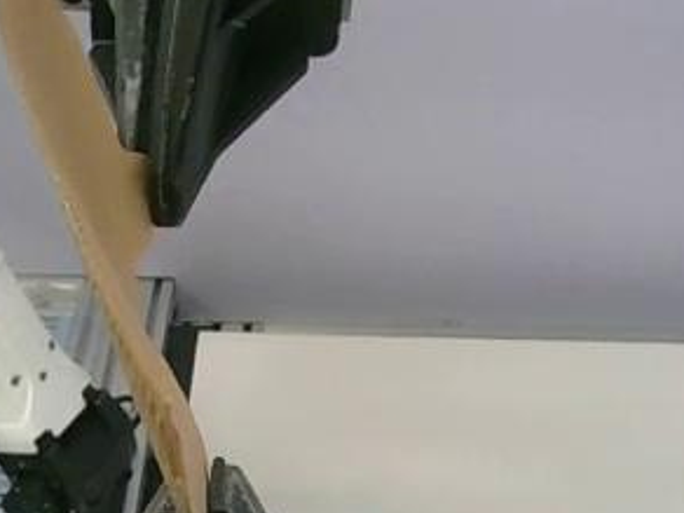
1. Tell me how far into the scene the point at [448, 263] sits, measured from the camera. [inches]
approximately 35.8 inches
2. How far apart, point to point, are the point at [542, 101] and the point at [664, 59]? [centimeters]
approximately 9.7 centimeters
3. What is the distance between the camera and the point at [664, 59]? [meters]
approximately 0.789 meters
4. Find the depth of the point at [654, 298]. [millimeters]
approximately 941 millimeters
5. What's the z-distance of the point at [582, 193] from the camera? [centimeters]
approximately 86.5 centimeters
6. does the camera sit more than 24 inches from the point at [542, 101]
yes
